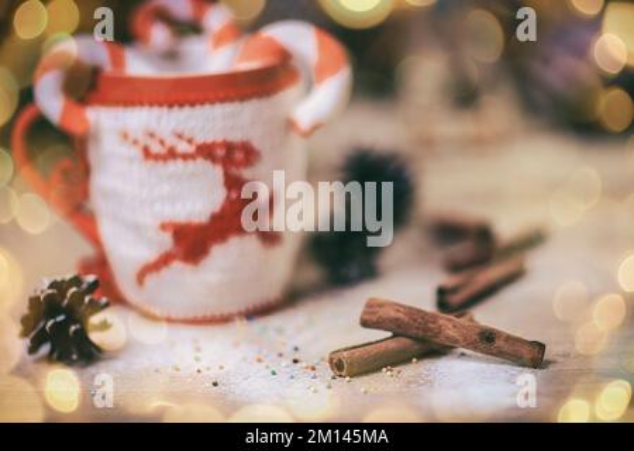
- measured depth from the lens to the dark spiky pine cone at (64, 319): 52cm
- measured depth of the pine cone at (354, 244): 60cm
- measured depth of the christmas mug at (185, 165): 53cm
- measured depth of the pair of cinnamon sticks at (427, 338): 52cm
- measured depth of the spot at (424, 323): 52cm
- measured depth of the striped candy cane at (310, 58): 56cm
